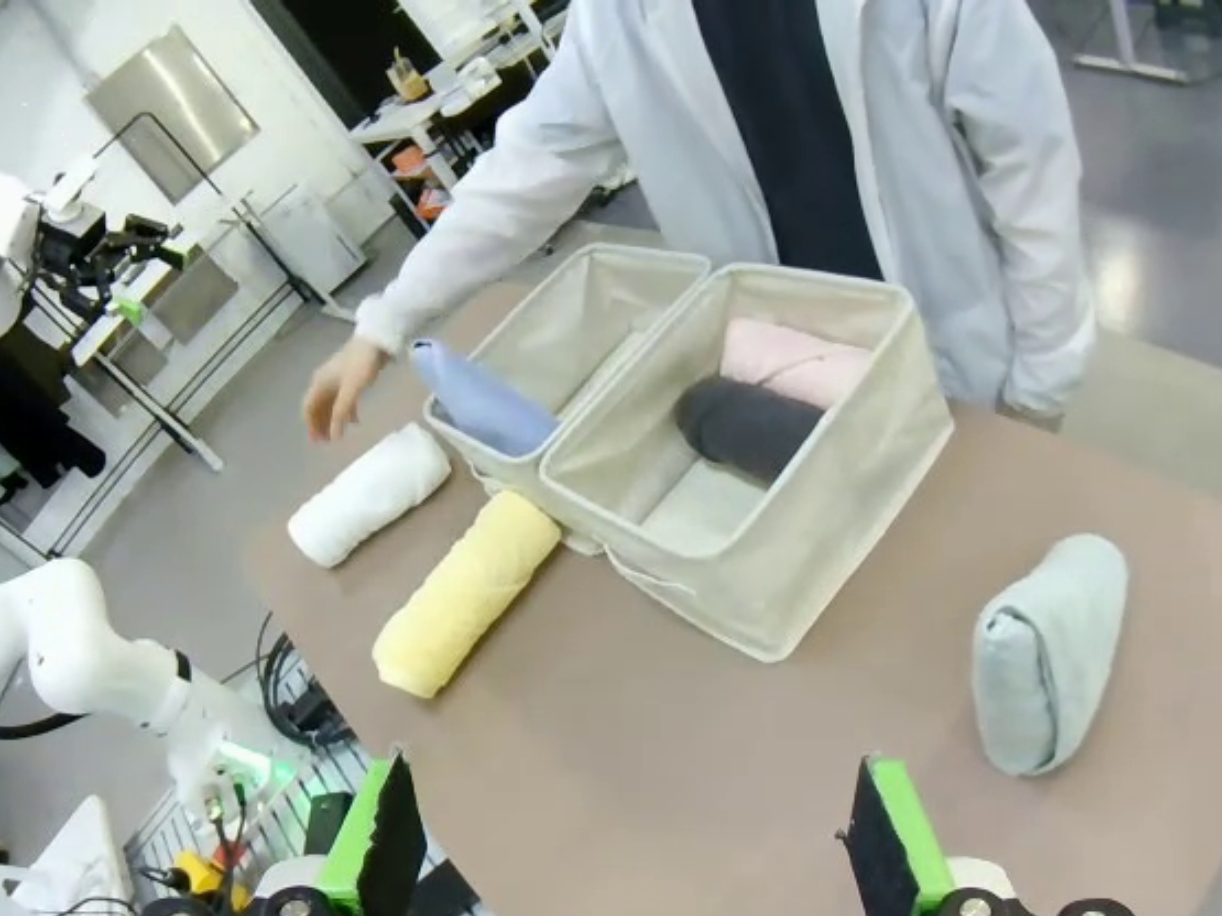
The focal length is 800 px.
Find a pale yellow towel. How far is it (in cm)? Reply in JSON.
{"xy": [430, 637], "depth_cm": 72.7}
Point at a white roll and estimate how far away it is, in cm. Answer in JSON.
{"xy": [401, 472], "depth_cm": 92.2}
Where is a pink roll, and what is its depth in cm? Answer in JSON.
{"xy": [806, 368], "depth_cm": 67.5}
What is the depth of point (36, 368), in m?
3.248
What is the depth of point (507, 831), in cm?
64.0
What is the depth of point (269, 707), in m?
1.054
